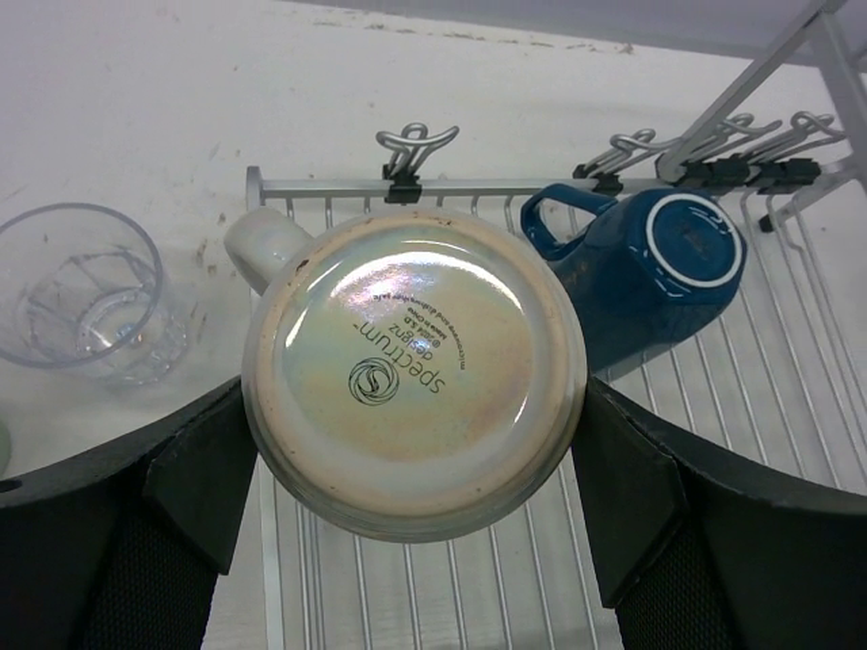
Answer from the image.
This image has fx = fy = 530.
> The speckled cream mug at pixel (416, 358) and the dark blue glazed mug at pixel (652, 271): which is further from the camera? Reply in plain English.
Out of the speckled cream mug at pixel (416, 358) and the dark blue glazed mug at pixel (652, 271), the one further from the camera is the dark blue glazed mug.
> Width of the speckled cream mug at pixel (416, 358) greater than 200mm?
no
